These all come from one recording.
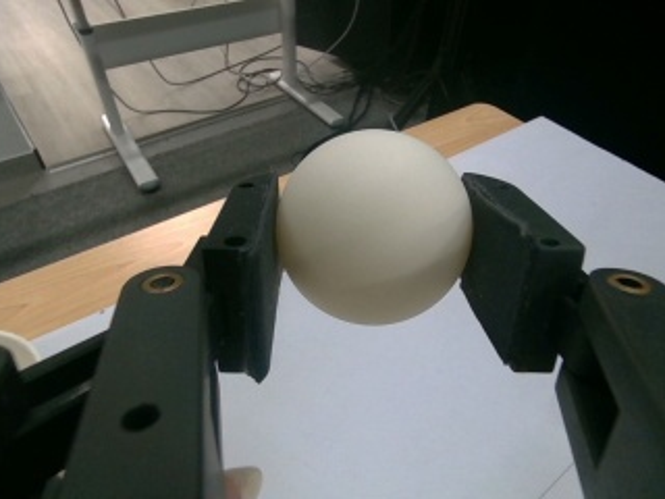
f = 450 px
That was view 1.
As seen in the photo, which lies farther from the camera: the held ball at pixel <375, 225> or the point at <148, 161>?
the point at <148, 161>
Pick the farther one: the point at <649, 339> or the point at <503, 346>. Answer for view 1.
the point at <503, 346>
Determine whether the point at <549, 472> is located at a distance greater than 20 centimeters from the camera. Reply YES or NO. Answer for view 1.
YES
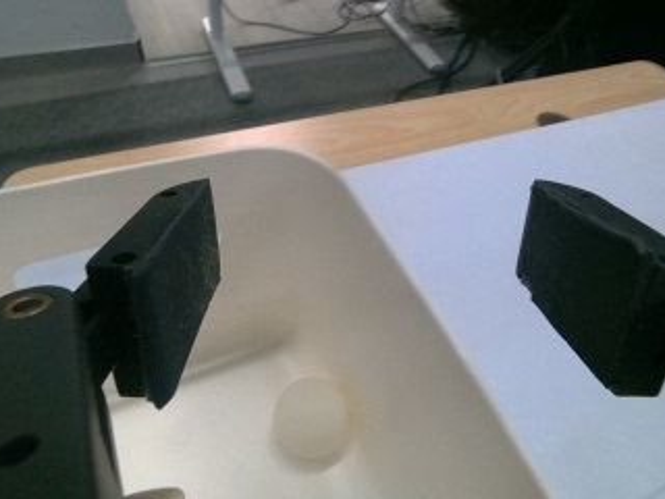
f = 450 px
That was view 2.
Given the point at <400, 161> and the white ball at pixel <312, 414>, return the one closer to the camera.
the white ball at pixel <312, 414>
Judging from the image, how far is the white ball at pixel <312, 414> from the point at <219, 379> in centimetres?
6.0 centimeters
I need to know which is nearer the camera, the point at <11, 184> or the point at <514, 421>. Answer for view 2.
the point at <514, 421>
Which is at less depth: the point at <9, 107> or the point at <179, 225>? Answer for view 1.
the point at <179, 225>
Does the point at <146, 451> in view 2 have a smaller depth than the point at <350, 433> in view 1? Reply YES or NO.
YES
